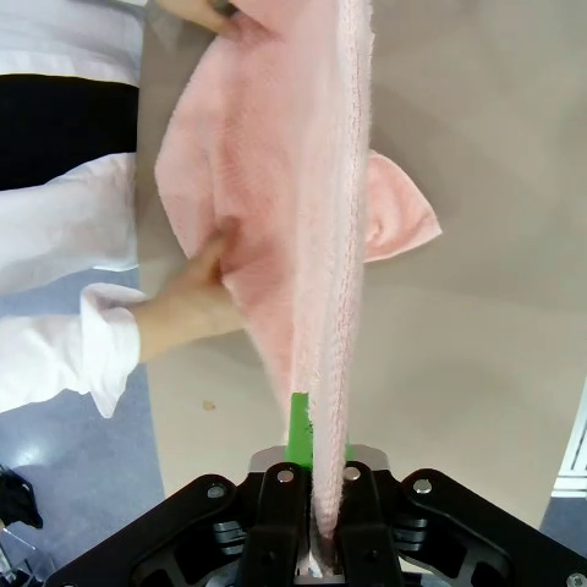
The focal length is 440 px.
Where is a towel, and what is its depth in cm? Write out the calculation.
Position in the image: (264, 149)
Edge pixels: (227, 287), (436, 222)
Apparent span = √((436 − 227)² + (287 − 222)²) = 219 px
Physical span ≈ 23.6 cm
Depth = focal length × physical span / apparent span = 440 × 23.6 / 219 = 47.4 cm
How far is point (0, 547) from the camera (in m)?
2.524
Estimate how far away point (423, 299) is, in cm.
50.0
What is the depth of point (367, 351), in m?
0.531
